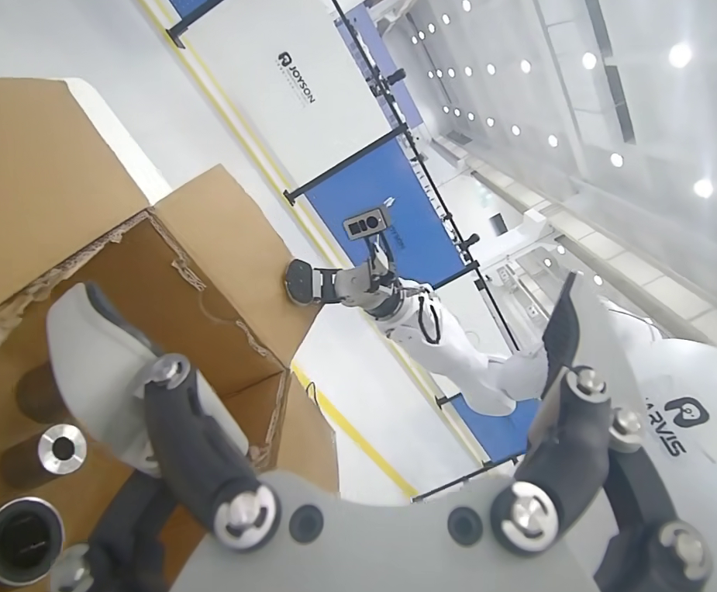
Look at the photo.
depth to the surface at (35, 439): 29.1 centimetres
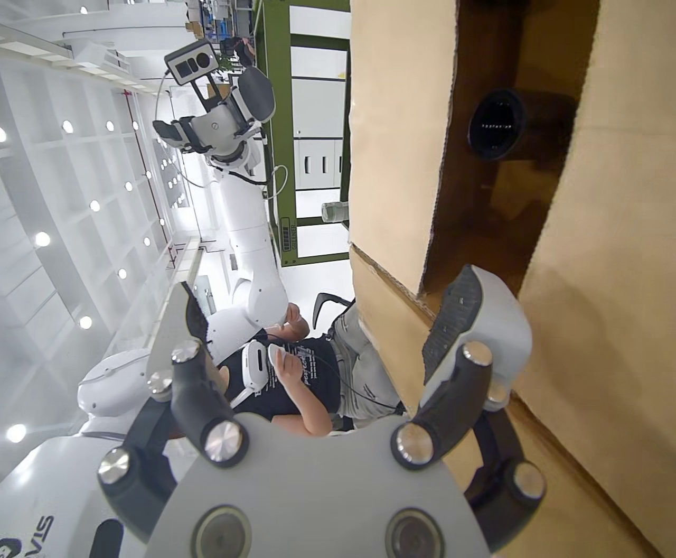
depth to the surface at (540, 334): 9.7 centimetres
